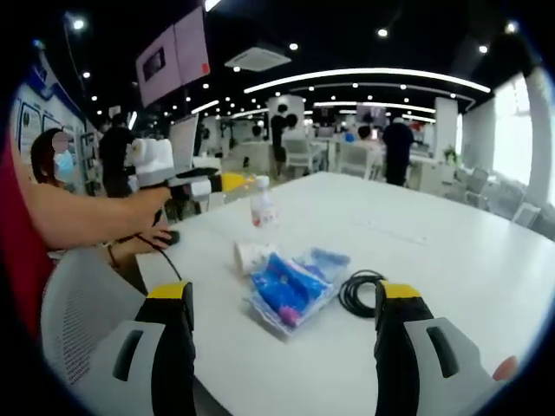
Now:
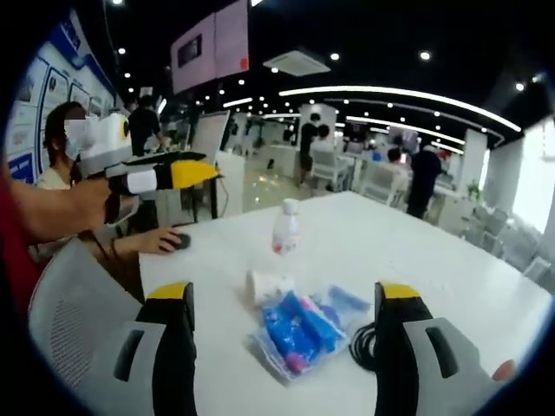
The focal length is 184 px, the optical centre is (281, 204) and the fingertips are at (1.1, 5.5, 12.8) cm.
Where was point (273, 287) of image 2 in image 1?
[258, 254]
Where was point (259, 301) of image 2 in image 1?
[247, 268]
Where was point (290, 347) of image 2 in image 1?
[282, 302]
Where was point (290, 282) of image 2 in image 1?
[273, 247]
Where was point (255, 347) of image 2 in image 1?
[250, 308]
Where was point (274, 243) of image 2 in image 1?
[253, 218]
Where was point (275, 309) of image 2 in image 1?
[263, 273]
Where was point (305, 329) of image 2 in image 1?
[292, 285]
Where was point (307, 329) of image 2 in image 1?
[294, 284]
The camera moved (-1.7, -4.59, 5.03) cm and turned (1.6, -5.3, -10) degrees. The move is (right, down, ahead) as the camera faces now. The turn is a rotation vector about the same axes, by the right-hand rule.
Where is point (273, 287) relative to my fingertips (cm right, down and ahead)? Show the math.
Match in image 1: (258, 254)
Lens distortion: too large to triangulate
Estimated depth ≈ 29.7 cm
Right of the camera ≈ -1.3 cm
Down from the camera ≈ 14.5 cm
From the fingertips = (right, down, depth) - fingertips = (-1.3, 14.5, 29.7) - (1.1, 5.5, 12.8) = (-2.4, 9.0, 16.9) cm
Would the fingertips close on that exact spot? no
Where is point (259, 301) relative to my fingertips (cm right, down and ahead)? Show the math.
Match in image 1: (247, 268)
Lens distortion: too large to triangulate
Estimated depth ≈ 28.4 cm
Right of the camera ≈ -3.7 cm
Down from the camera ≈ 16.7 cm
From the fingertips = (right, down, depth) - fingertips = (-3.7, 16.7, 28.4) - (1.1, 5.5, 12.8) = (-4.8, 11.2, 15.6) cm
Would the fingertips close on that exact spot? no
